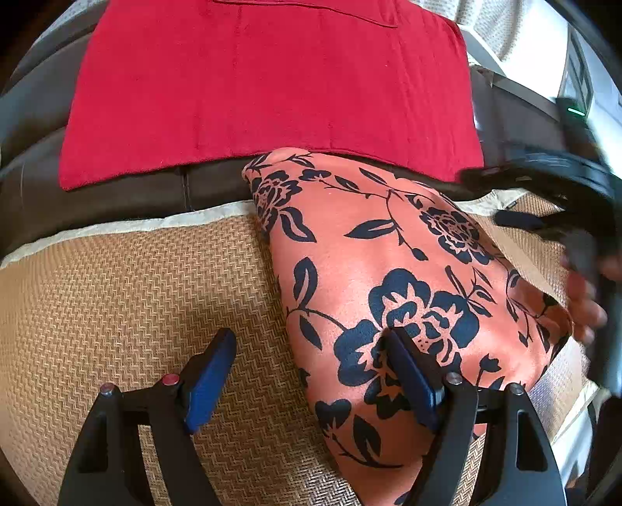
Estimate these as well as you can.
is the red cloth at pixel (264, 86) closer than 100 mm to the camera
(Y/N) N
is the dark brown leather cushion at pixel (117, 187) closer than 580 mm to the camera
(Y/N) Y
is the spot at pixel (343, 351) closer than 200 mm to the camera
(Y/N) Y
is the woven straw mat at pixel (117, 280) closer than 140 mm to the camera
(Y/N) N
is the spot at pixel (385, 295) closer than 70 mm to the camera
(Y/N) N
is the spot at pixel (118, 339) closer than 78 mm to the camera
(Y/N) N
